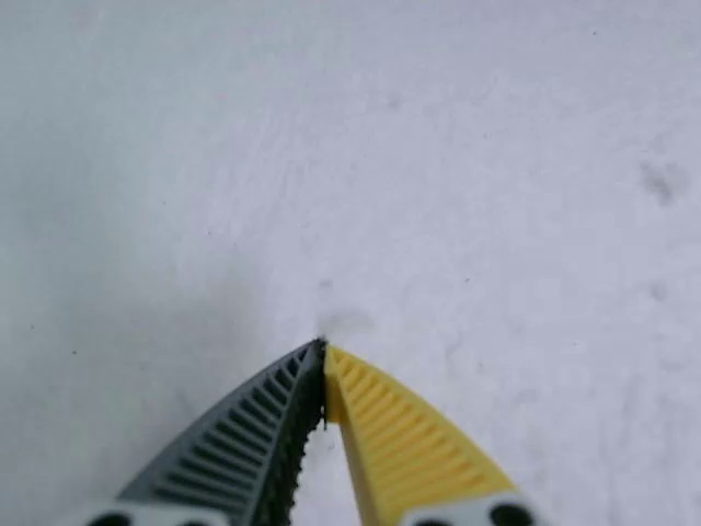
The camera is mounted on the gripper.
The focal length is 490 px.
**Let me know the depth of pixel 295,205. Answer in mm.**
197 millimeters.

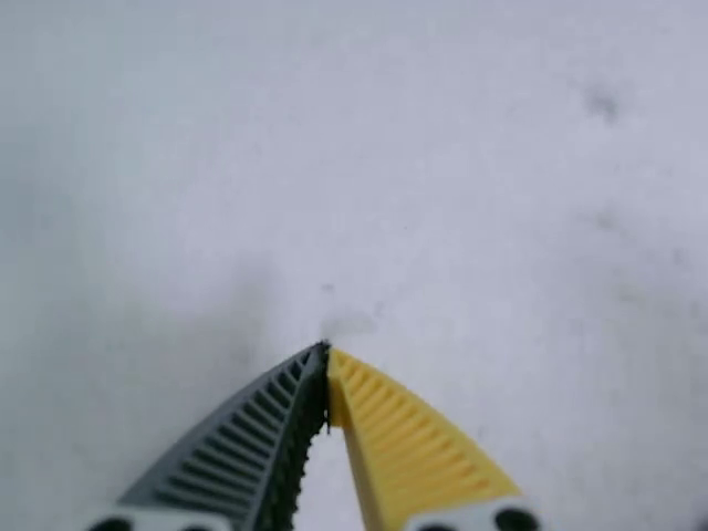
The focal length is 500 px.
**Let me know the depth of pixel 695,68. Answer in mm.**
199 millimeters.

